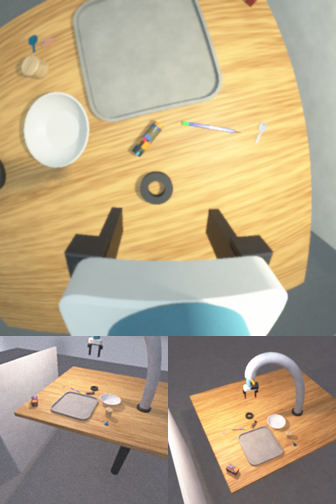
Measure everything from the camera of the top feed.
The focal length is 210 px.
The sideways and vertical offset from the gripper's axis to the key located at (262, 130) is 21.0 centimeters right and 5.9 centimeters up.
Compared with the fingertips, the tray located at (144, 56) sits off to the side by 2.5 centimeters left.
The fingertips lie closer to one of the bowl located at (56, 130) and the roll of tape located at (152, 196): the roll of tape.
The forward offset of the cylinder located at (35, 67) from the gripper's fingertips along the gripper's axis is 21.4 centimeters.
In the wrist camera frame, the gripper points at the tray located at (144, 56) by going up.
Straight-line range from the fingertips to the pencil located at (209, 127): 27.3 centimeters.
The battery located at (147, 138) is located 23.9 centimeters from the end effector's fingertips.
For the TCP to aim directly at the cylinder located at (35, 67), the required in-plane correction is 22.9 centimeters left and 18.0 centimeters up.
